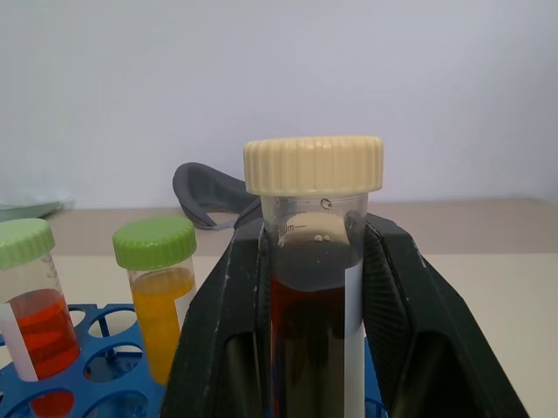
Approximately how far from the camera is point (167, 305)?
6.20 inches

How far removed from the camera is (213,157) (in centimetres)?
57.8

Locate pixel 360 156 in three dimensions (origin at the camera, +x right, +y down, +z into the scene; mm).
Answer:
(18, -11, 73)

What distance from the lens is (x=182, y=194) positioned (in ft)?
1.711

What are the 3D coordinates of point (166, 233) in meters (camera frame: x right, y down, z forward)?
(-0.049, 0.012, 0.154)

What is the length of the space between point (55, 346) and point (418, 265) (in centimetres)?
18.0

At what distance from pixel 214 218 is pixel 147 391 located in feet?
1.267

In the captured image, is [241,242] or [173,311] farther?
[173,311]

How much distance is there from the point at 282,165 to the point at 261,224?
2.1cm

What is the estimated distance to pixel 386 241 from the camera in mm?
74

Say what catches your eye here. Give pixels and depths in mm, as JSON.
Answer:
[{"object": "dark brown-red tube", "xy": [312, 288], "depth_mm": 78}]

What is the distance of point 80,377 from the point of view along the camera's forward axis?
0.166 m

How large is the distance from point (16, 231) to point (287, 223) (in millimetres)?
150

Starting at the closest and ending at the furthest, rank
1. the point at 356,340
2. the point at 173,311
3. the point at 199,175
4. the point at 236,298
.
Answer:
the point at 236,298 < the point at 356,340 < the point at 173,311 < the point at 199,175

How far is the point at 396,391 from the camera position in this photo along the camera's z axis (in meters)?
0.064

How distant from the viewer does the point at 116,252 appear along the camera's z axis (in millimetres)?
152

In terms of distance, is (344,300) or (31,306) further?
(31,306)

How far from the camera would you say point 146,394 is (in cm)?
15.5
